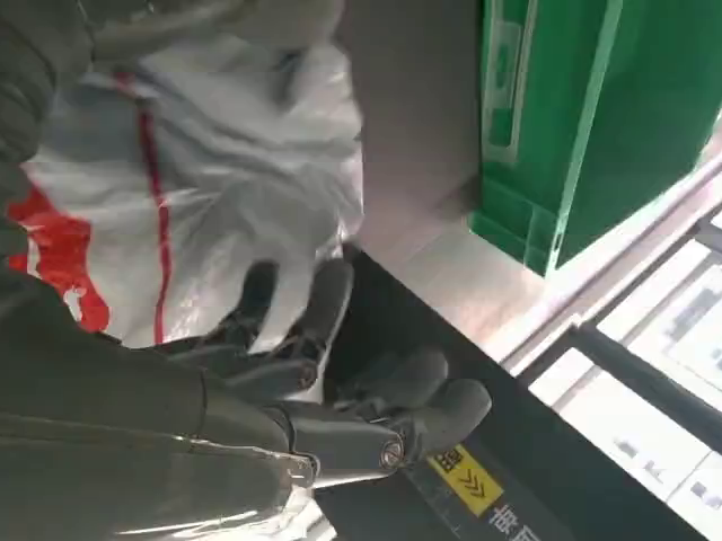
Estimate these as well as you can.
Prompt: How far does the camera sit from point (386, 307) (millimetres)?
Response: About 366 millimetres.

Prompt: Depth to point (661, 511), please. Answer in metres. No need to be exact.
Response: About 0.25 metres.

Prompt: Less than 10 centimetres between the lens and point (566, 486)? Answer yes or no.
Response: No.

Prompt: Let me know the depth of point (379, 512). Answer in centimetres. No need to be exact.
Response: About 27 centimetres.

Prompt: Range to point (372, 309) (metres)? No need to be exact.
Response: About 0.37 metres.

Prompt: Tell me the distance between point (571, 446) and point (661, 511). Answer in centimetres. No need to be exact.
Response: About 5 centimetres.

